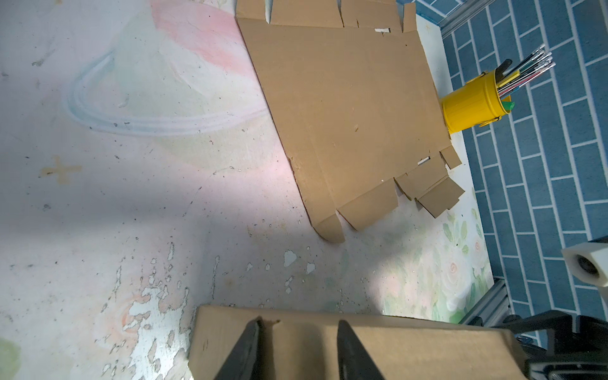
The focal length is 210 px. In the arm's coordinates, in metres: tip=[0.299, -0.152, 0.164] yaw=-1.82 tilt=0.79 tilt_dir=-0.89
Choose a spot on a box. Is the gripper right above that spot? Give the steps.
Box: at (389, 341)
Where the gripper would land: (293, 331)
Offset right in the picture: about 0.054 m
Offset up in the picture: about -0.012 m
Picture right, in the arm's axes = (cos(yaw), sin(yaw)) = (cos(-1.82), sin(-1.82)) = (-0.247, -0.969)
Picture up, in the arm's axes = (-sin(yaw), cos(yaw)) = (0.969, -0.247)
Move = offset right * picture right + offset up * picture up = 0.054 * (-0.247, -0.969) + (-0.012) * (0.969, -0.247) = (-0.025, -0.049) m
New position = tip + move = (0.299, -0.152) + (-0.025, -0.049) = (0.274, -0.201) m
Distance to move = sqrt((-0.025)^2 + (-0.049)^2) = 0.055 m
Lined up (within 0.02 m)? 0.055 >= 0.02, so no
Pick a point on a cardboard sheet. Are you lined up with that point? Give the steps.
Cardboard sheet: at (345, 77)
Where the gripper would land: (293, 331)
Offset right in the picture: about 0.202 m
Offset up in the picture: about 0.303 m
Picture right, in the arm's axes = (cos(yaw), sin(yaw)) = (cos(-1.82), sin(-1.82)) = (-0.247, -0.969)
Picture up, in the arm's axes = (-sin(yaw), cos(yaw)) = (0.969, -0.247)
Move = offset right * picture right + offset up * picture up = 0.202 * (-0.247, -0.969) + 0.303 * (0.969, -0.247) = (0.244, -0.271) m
New position = tip + move = (0.299, -0.152) + (0.244, -0.271) = (0.543, -0.423) m
Distance to move = sqrt(0.244^2 + (-0.271)^2) = 0.365 m
Lined up (within 0.02 m)? 0.365 >= 0.02, so no
